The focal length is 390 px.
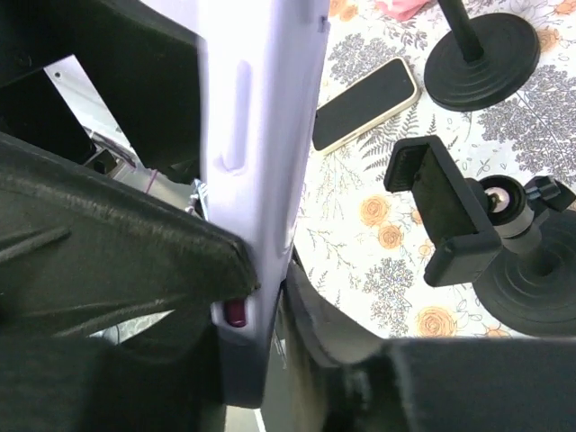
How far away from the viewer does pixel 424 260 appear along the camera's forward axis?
1.361 feet

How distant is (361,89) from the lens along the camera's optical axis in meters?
0.523

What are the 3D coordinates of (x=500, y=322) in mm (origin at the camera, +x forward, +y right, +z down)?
(357, 189, 95)

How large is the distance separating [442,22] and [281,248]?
0.514m

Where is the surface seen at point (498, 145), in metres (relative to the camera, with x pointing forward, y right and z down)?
(0.407, 0.212, -0.071)

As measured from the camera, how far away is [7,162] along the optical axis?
0.064 meters

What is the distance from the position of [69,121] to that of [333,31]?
54.4 cm

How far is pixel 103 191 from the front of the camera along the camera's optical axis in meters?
0.069

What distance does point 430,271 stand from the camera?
0.187 metres

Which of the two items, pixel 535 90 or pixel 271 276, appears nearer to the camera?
pixel 271 276

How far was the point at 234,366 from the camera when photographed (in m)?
0.095

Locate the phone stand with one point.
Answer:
[498, 234]

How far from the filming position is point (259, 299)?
0.081 m

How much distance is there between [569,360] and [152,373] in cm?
4.1

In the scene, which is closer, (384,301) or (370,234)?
(384,301)

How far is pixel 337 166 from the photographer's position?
1.714 ft

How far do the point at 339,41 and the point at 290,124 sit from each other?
58.8cm

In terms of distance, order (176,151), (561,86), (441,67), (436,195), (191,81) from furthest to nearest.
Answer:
1. (441,67)
2. (561,86)
3. (436,195)
4. (176,151)
5. (191,81)
